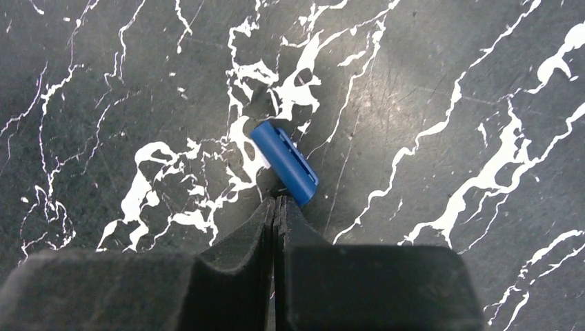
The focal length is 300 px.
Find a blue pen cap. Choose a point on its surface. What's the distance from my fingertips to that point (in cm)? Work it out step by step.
Where the fingertips would meet: at (276, 203), depth: about 14.9 cm
Blue pen cap: at (287, 161), depth: about 13.6 cm
Forward = object depth - fingertip depth = 13.6 - 14.9 = -1.3 cm
Right of the fingertips: about 0.6 cm
Down from the fingertips: about -2.0 cm
Straight-line distance = sqrt(forward^2 + right^2 + down^2) = sqrt((-1.3)^2 + 0.6^2 + (-2.0)^2) = 2.5 cm
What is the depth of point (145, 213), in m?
0.159
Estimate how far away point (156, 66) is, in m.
0.138
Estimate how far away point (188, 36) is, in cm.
13.3
